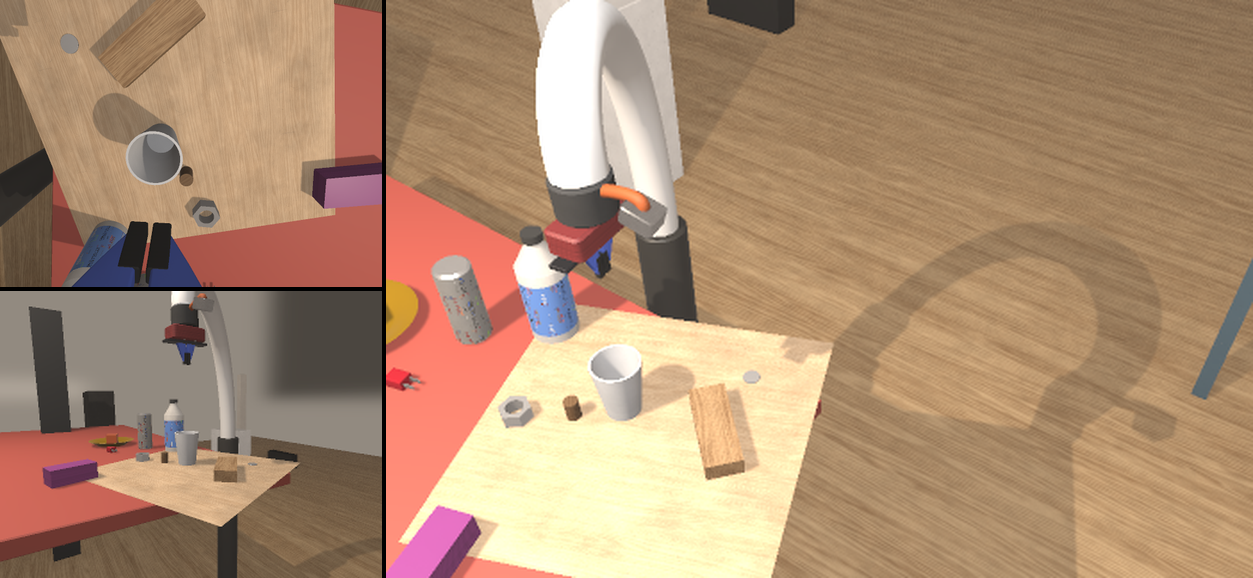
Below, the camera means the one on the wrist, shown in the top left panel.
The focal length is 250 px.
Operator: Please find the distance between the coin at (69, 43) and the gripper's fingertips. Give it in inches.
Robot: 12.6in
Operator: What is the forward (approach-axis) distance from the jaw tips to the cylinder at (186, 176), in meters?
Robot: 0.236m
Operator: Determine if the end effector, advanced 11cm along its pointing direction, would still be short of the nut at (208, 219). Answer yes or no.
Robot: yes
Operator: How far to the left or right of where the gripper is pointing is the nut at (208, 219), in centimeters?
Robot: right 6.3cm
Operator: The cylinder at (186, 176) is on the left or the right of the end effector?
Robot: right
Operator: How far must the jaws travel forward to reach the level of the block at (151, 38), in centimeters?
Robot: 24.5cm
